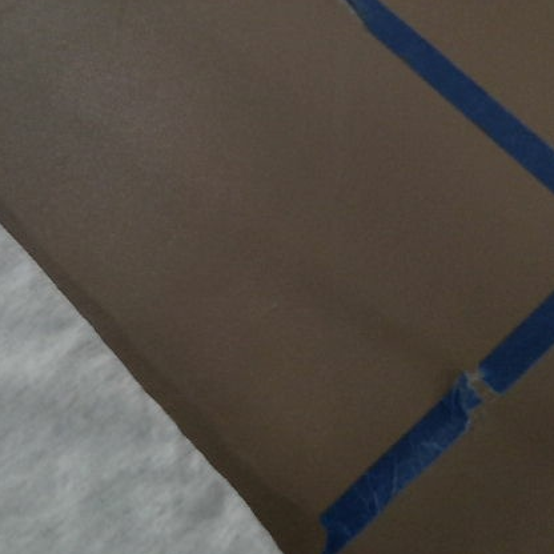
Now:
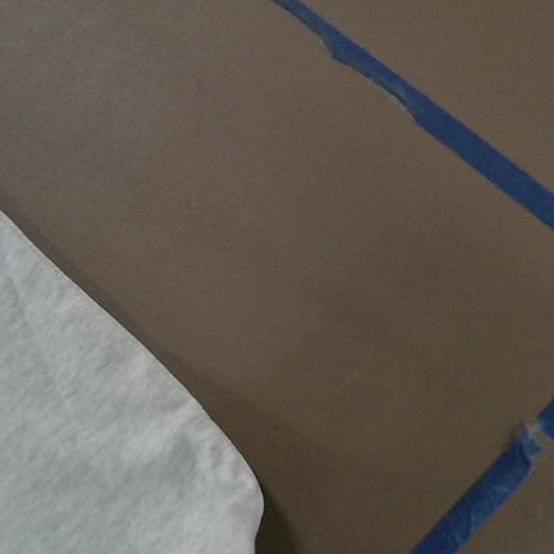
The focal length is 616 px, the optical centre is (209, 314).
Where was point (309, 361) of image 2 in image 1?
[223, 286]
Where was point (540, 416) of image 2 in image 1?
[482, 363]
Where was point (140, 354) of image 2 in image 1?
[24, 263]
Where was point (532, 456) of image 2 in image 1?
[469, 409]
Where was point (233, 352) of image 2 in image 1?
[136, 270]
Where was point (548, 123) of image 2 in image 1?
[513, 40]
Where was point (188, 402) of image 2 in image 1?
[77, 323]
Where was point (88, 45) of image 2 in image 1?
out of view
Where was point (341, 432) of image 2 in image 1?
[252, 369]
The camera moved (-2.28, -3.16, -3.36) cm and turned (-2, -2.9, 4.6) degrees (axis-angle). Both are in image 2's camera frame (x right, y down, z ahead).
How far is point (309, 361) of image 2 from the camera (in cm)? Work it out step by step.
In image 1: (223, 286)
Lens distortion: small
With the camera's turn undone = (223, 286) rotated by (2, 2.9, -4.6) degrees = (251, 262)
Shift in y = 262 - 361 = -99 px
Pixels from centre = 262 - 314 = -52 px
Depth = (focal length * move down - pixels from centre * move ahead) / shift = (616 * (-3.16) - (-52) * (-3.36)) / (-99) = (-1946.56 - 174.72) / (-99) = -2121.28 / (-99) = 21.4 cm
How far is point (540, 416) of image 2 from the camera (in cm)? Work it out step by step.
In image 1: (482, 363)
Lens distortion: small
With the camera's turn undone = (482, 363) rotated by (2, 2.9, -4.6) degrees = (522, 319)
Shift in y = 319 - 416 = -97 px
Pixels from centre = 319 - 314 = 5 px
Depth = (focal length * move down - pixels from centre * move ahead) / shift = (616 * (-3.16) - 5 * (-3.36)) / (-97) = (-1946.56 - (-16.8)) / (-97) = -1929.76 / (-97) = 19.9 cm
